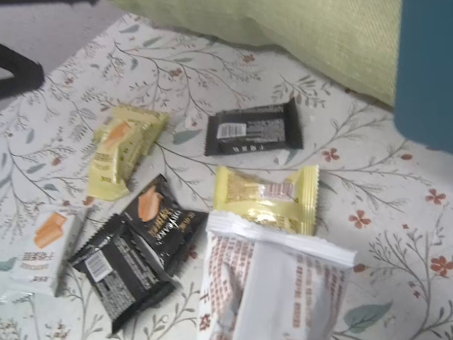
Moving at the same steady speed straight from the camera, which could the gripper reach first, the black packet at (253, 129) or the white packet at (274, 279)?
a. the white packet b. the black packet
a
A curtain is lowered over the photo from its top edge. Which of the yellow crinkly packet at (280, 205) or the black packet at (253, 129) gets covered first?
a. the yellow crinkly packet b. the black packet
b
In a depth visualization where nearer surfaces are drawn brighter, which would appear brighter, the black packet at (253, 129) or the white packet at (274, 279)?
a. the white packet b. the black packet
a
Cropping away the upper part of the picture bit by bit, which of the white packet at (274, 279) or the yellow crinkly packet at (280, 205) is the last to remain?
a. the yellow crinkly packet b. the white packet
b
